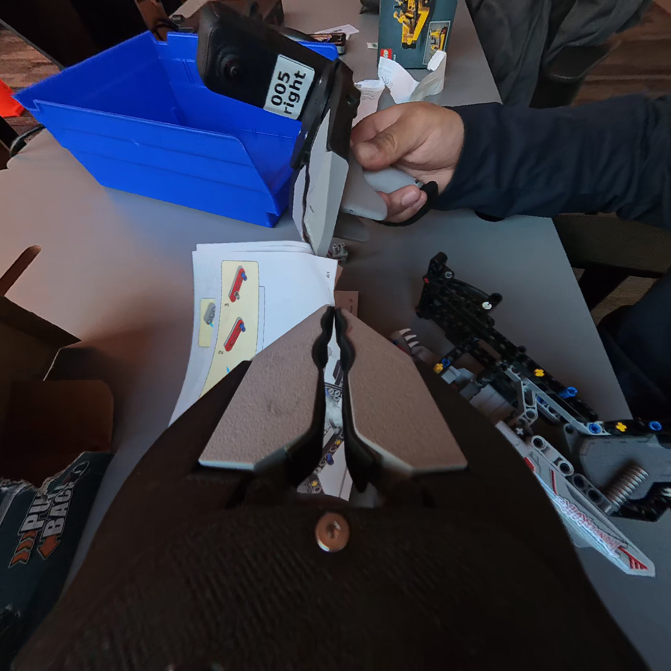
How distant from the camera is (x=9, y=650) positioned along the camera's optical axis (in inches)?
5.73

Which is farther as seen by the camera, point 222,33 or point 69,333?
point 69,333

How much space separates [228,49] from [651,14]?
14.879 ft

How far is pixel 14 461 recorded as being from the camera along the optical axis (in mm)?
205

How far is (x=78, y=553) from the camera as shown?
0.601 feet

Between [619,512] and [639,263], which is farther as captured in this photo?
[639,263]

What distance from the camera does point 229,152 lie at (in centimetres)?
24.7

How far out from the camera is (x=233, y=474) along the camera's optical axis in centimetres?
6.3

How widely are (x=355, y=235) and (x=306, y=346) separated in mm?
146

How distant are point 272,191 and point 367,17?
0.734 m

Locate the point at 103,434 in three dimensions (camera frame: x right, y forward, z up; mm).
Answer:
(-176, 214, -76)

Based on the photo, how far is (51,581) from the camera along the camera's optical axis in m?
0.167

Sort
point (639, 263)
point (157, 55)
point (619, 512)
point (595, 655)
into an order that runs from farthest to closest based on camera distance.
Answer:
point (157, 55)
point (639, 263)
point (619, 512)
point (595, 655)

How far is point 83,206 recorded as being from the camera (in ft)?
1.198

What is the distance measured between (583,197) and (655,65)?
130.89 inches

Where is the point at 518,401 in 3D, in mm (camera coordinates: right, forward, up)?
(120, 185, -43)

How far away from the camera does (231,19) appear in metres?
0.177

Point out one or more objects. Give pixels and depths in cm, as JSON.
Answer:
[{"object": "printed box", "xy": [40, 526], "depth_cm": 16.0}, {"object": "brown cardboard box", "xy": [36, 363], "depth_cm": 23.9}, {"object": "open instruction booklet", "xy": [276, 290], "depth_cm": 19.0}, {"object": "set box", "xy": [413, 33], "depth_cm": 47.5}, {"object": "blue bin", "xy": [163, 145], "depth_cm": 27.0}, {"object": "grey table", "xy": [91, 225], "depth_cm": 34.6}]
